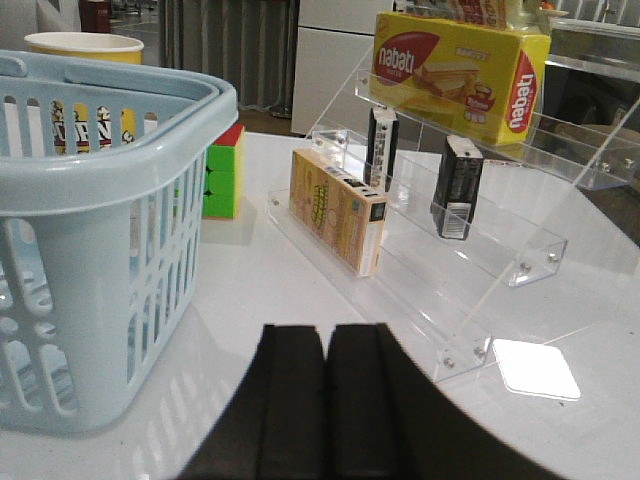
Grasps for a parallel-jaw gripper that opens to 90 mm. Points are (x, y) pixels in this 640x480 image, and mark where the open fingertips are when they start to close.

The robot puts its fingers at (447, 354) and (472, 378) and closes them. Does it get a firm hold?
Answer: Yes

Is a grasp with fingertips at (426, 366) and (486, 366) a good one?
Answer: No

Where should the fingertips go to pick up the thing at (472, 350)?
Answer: [[435, 347], [479, 387]]

